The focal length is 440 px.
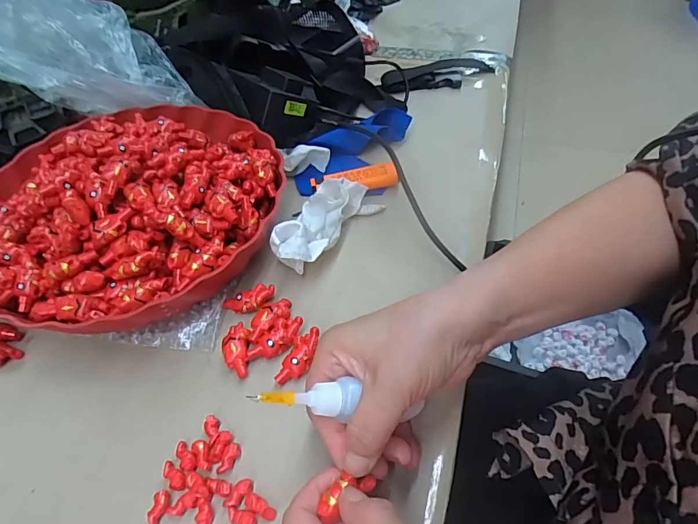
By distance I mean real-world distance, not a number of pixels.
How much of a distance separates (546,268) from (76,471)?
0.307m

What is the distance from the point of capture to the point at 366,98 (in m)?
0.487

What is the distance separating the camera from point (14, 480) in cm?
26.4

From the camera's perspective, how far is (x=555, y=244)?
26.7cm

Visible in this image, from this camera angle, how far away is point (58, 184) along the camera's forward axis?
313 mm

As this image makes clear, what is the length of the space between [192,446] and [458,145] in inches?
14.24

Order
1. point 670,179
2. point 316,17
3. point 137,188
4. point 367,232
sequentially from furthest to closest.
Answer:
1. point 316,17
2. point 367,232
3. point 137,188
4. point 670,179

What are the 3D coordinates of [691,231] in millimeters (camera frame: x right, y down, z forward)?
(208, -19, 265)

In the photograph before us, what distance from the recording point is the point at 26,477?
0.868 ft

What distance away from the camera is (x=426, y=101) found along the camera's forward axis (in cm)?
49.9

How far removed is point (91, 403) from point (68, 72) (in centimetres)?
29.4

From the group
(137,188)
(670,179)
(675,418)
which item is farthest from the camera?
(137,188)

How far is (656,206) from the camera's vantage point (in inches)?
10.87

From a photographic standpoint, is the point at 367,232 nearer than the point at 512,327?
No

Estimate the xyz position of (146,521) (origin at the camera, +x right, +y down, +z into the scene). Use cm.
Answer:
(-11.3, 14.6, 24.4)

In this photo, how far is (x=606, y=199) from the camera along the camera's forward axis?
286 mm

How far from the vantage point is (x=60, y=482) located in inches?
10.30

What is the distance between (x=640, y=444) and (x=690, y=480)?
0.095 feet

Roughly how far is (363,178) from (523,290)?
199mm

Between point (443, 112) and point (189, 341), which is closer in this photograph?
point (189, 341)

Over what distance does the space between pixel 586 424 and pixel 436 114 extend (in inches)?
13.09

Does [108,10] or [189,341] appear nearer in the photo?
[189,341]

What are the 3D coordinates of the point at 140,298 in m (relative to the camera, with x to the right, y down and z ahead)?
(-0.136, 0.024, 0.283)
